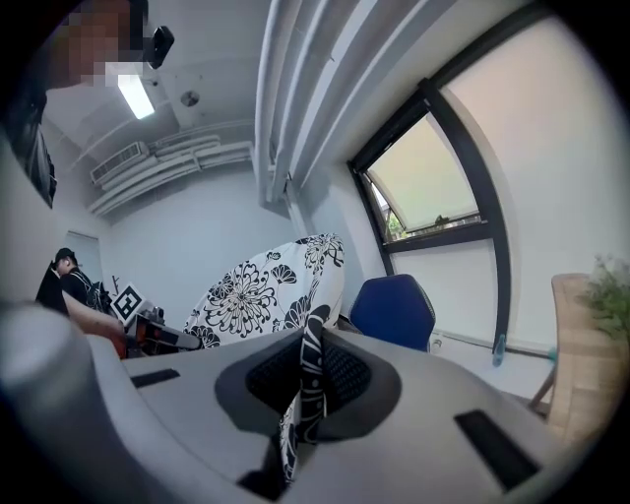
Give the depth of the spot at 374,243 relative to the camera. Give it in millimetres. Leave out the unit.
1276
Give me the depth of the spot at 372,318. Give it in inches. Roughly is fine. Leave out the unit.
29
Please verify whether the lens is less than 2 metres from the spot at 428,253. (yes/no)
Yes.
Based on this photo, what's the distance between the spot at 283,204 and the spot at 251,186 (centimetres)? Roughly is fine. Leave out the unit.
53
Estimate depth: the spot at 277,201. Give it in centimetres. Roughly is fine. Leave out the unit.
201
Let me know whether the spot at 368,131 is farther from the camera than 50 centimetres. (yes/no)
Yes.
